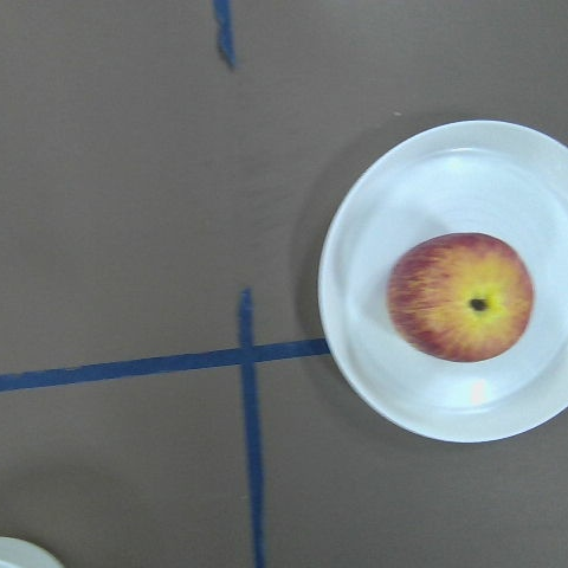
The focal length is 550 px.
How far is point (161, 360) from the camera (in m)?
0.336
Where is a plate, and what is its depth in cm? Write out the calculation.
Position in the image: (502, 180)
Endpoints: (466, 122), (466, 441)
Span in the image = 441 - 122 = 319 px
Real span ≈ 19.3 cm
Depth = focal length × real span / span in the image = 550 × 19.3 / 319 = 33.3 cm
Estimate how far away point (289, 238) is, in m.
0.338
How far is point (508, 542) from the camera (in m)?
0.343
